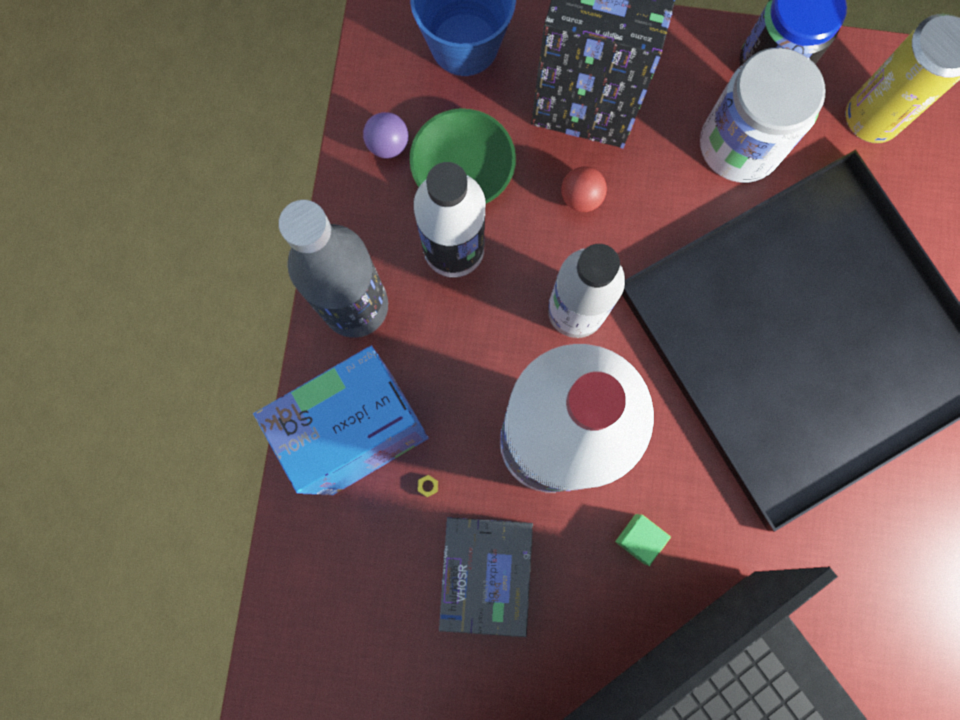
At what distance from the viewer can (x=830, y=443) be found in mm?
755

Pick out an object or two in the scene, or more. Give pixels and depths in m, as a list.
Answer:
- ball (385, 135): 0.764 m
- tray (807, 338): 0.770 m

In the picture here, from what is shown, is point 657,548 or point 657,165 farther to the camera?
point 657,165

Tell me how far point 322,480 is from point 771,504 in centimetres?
38.6

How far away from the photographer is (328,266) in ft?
1.97

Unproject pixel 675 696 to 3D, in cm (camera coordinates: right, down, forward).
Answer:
(11.8, 20.4, 52.7)

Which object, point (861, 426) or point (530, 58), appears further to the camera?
point (530, 58)

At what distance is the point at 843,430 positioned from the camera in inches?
29.78

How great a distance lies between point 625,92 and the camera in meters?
0.70

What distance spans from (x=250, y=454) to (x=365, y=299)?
3.165 ft

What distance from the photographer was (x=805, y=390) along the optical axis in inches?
30.01

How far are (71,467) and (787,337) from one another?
50.84 inches

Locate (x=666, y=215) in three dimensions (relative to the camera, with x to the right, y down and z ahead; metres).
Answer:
(0.170, -0.132, 0.791)

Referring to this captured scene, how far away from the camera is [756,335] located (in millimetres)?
770

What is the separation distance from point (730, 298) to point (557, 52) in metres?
0.27

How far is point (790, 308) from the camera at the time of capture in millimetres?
774

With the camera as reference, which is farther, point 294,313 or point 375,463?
point 294,313

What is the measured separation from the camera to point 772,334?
770 millimetres
